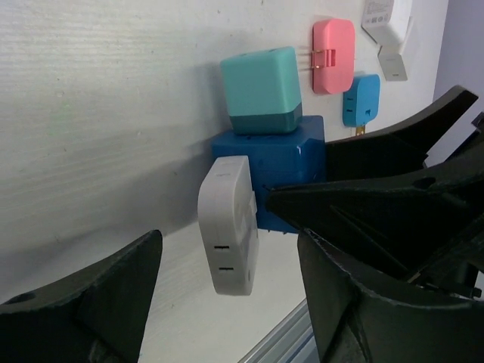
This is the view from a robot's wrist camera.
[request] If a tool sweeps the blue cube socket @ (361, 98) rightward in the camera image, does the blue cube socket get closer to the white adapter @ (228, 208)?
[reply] No
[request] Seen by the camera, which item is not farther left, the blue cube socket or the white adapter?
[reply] The blue cube socket
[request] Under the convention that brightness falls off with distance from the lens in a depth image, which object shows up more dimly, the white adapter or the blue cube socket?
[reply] The blue cube socket
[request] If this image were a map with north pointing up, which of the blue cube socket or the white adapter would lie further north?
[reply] The blue cube socket
